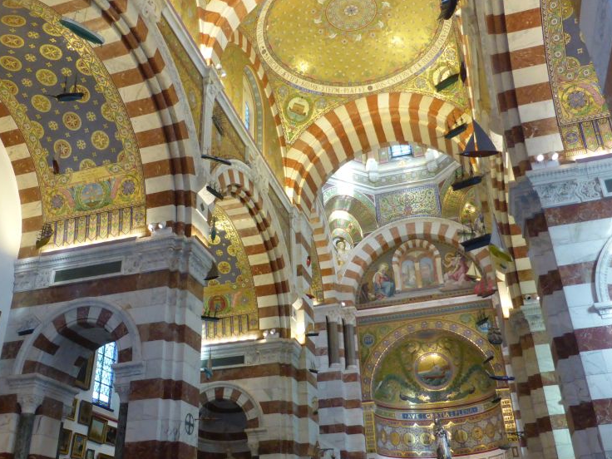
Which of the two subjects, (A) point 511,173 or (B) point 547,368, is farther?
(B) point 547,368

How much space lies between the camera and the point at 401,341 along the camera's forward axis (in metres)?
25.2

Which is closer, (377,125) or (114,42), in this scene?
(114,42)

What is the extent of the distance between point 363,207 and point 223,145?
1305 centimetres

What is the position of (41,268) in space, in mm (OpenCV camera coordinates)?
(-4457, 652, 10394)

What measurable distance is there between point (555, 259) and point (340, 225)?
56.2 feet

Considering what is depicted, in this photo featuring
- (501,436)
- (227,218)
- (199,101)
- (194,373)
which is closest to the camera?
(194,373)

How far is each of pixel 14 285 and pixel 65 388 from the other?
6.50 feet

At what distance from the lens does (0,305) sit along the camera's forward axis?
1014cm

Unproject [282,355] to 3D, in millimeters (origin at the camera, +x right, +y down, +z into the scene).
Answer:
(-528, 2788, 13758)

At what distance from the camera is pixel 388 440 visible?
81.4ft

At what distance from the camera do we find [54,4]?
8855 mm

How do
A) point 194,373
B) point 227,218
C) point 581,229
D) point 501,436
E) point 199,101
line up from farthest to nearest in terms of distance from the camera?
point 501,436 > point 227,218 > point 199,101 > point 194,373 > point 581,229

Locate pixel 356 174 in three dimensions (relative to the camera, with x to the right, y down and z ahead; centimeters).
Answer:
(202, -223, 2493)

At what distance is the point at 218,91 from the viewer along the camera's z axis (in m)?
12.1

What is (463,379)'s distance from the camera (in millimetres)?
25421

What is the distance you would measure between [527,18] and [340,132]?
338 inches

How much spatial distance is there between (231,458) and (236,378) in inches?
71.7

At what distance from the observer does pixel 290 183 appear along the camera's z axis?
54.8 feet

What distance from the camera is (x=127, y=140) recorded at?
407 inches

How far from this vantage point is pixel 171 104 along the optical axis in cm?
1019

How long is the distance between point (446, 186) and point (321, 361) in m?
8.57

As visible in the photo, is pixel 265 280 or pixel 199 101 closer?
pixel 199 101
